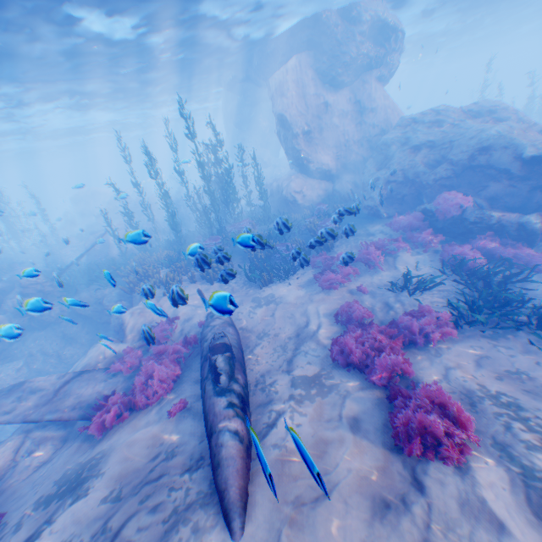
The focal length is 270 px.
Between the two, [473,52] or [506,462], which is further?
[473,52]

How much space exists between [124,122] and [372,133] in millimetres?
35119

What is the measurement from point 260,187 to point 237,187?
18931 mm

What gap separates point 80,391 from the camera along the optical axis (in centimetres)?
798

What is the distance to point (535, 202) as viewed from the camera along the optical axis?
1043cm

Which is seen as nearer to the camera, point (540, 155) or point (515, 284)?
point (515, 284)

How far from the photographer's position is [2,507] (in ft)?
18.8

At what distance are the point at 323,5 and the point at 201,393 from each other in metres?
22.9

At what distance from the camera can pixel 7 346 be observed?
1539 centimetres

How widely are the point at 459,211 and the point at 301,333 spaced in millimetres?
8308

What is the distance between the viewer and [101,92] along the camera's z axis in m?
23.4

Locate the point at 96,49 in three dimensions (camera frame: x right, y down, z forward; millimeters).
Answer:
(-10204, -12922, 15812)

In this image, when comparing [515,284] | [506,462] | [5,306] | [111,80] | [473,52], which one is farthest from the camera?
[473,52]

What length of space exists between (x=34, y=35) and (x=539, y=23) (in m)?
59.0

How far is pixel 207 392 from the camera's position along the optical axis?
19.9 ft

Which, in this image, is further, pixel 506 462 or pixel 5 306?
pixel 5 306

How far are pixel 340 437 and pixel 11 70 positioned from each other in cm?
2475

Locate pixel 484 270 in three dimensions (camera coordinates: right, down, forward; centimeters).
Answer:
(718, -1, 909)

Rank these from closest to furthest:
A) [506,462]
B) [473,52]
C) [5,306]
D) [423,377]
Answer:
[506,462]
[423,377]
[5,306]
[473,52]

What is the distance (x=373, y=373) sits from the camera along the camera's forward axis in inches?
234

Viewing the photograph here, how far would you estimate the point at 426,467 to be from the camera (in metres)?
3.91

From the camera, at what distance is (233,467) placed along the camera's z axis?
4105 millimetres

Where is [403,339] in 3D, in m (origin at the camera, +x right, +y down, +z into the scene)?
(3.54, 1.82, 7.24)
